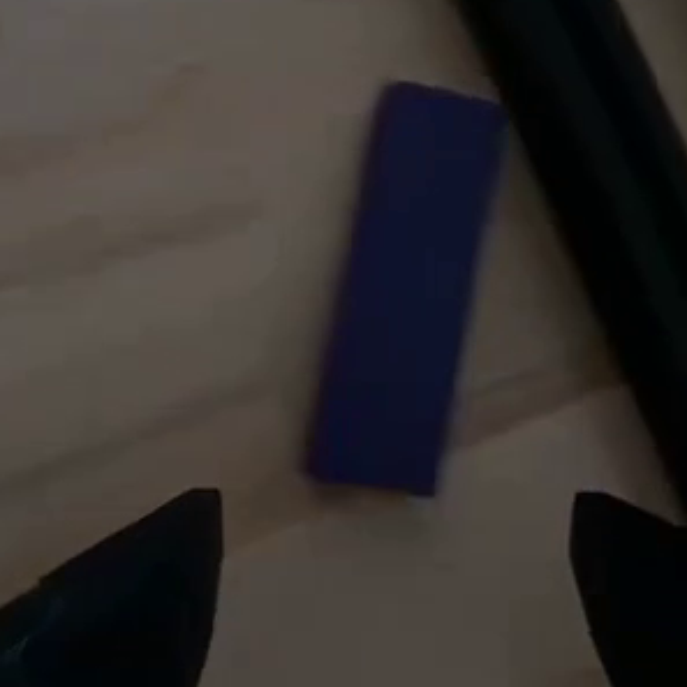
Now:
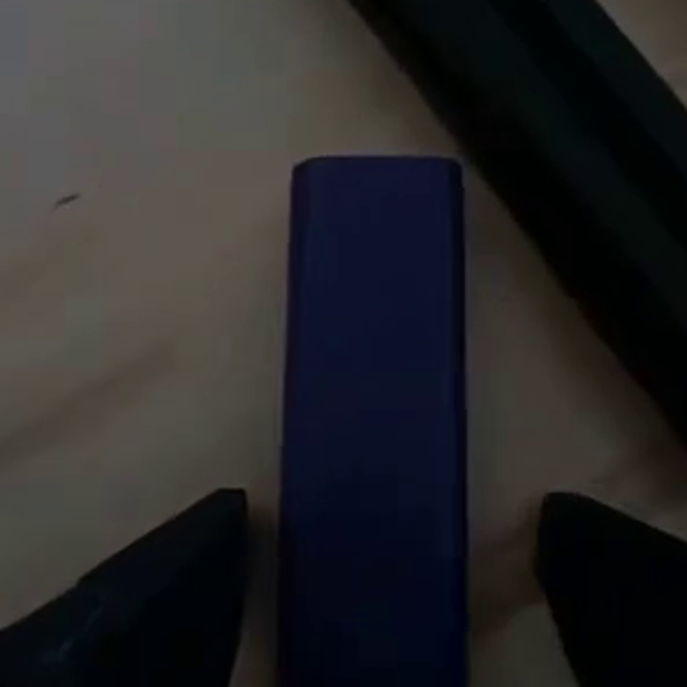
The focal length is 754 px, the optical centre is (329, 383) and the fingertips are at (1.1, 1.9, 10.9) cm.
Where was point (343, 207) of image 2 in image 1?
[415, 132]
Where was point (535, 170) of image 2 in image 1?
[557, 128]
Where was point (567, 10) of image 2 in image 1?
[604, 14]
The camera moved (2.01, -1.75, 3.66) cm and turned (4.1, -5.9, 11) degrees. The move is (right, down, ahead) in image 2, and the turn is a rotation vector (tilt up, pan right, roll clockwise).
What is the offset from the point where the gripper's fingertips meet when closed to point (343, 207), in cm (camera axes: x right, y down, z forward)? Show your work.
Same point in image 1: (415, 132)
Lens distortion: small
With the camera's turn undone = (415, 132) rotated by (-4.1, 5.9, -11) degrees = (447, 168)
Disparity in x = 447 - 343 = 104 px
Pixels from centre = 447 - 329 = 118 px
Depth = (focal length × move right - pixels from centre × move ahead) / disparity = (754 × 2.01 - 118 × 3.66) / 104 = (1515.54 - 431.88) / 104 = 1083.66 / 104 = 10.4 cm
Right of the camera = (x - centre x) × depth / focal length = (343 - 329) × 10.4 / 754 = 0.2 cm
Down from the camera = (y - centre y) × depth / focal length = (207 - 383) × 10.4 / 754 = -2.4 cm
Offset = (right, down, depth) - fingertips = (0.2, -2.4, 10.4) - (1.1, 1.9, 10.9) = (-0.9, -4.3, -0.5) cm
Is that point where the fingertips would close? no
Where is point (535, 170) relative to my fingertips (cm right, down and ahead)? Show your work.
Same point in image 1: (557, 128)
Lens distortion: small
With the camera's turn undone = (557, 128) rotated by (-4.1, 5.9, -11) degrees = (589, 133)
Disparity in x = 589 - 535 = 54 px
Pixels from centre = 589 - 329 = 260 px
Depth = (focal length × move right - pixels from centre × move ahead) / disparity = (754 × 2.01 - 260 × 3.66) / 54 = (1515.54 - 951.6) / 54 = 563.94 / 54 = 10.4 cm
Right of the camera = (x - centre x) × depth / focal length = (535 - 329) × 10.4 / 754 = 2.8 cm
Down from the camera = (y - centre y) × depth / focal length = (170 - 383) × 10.4 / 754 = -2.9 cm
Offset = (right, down, depth) - fingertips = (2.8, -2.9, 10.4) - (1.1, 1.9, 10.9) = (1.7, -4.8, -0.5) cm
Is that point where the fingertips would close? no
